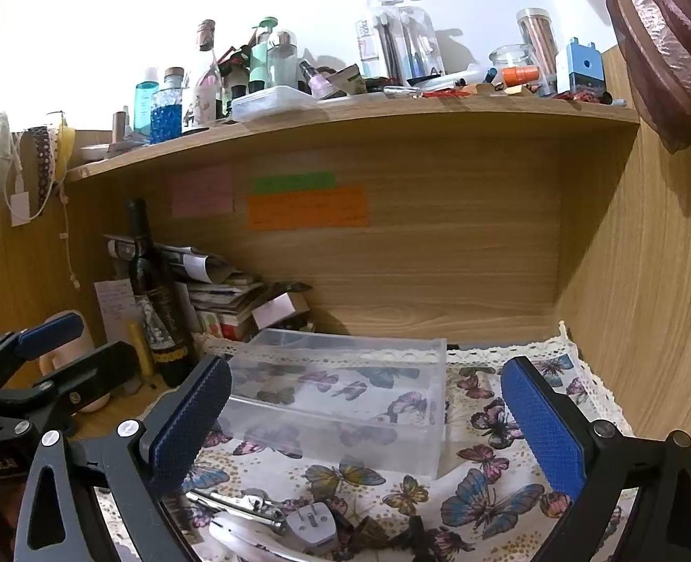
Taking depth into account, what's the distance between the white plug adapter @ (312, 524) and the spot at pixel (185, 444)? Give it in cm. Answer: Around 20.0 centimetres, point to point.
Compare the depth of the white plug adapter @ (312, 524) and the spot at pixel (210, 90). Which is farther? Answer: It would be the spot at pixel (210, 90).
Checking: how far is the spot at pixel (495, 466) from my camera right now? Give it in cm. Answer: I'd estimate 26.5 centimetres.
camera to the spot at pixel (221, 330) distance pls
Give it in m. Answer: 0.488 metres or so.
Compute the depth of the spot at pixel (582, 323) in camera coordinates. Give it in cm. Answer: Estimated at 36.4 centimetres.
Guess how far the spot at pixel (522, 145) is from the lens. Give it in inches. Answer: The depth is 16.2 inches.
